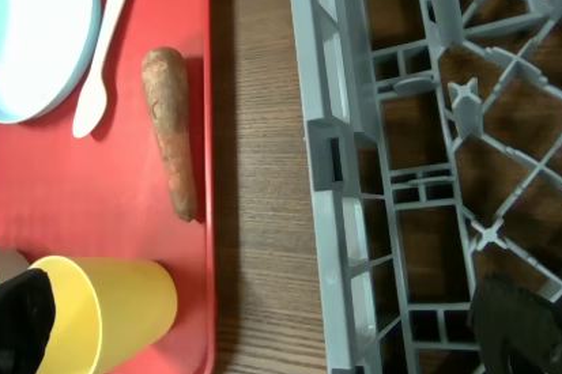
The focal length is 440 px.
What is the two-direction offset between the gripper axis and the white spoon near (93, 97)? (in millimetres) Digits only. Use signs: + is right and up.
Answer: [-144, -56]
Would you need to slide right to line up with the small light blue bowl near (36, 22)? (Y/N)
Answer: N.
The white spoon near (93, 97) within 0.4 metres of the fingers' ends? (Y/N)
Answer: Y.
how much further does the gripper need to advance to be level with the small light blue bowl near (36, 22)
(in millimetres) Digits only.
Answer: 364
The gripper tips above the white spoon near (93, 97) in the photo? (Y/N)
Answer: N.
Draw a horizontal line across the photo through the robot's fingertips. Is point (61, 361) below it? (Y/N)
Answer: Y.
